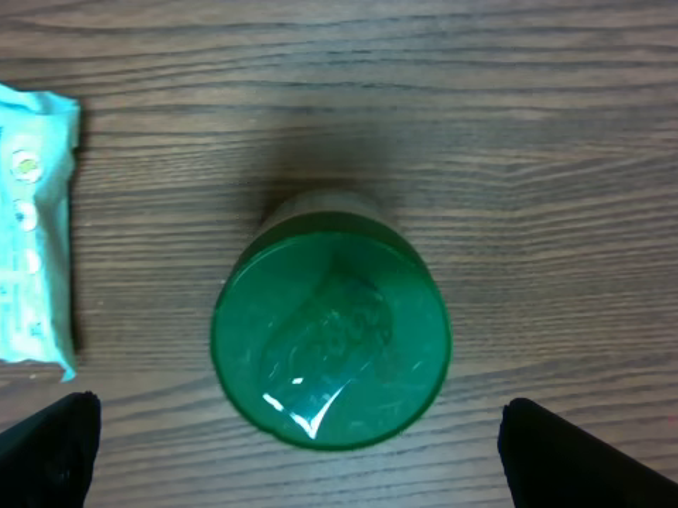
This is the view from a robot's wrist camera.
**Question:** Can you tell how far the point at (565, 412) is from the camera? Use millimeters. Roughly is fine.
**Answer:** 225 millimetres.

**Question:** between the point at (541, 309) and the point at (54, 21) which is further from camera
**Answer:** The point at (541, 309).

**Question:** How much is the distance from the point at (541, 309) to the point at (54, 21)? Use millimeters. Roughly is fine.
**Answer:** 239 millimetres.

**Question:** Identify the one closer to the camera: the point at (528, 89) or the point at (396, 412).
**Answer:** The point at (396, 412).

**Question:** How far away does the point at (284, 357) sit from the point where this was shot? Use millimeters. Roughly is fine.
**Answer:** 120 millimetres.

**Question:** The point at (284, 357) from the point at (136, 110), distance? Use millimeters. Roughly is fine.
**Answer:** 128 millimetres.

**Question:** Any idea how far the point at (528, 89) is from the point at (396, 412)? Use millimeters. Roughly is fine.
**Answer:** 138 millimetres.

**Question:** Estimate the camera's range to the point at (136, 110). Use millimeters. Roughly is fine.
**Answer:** 184 millimetres.

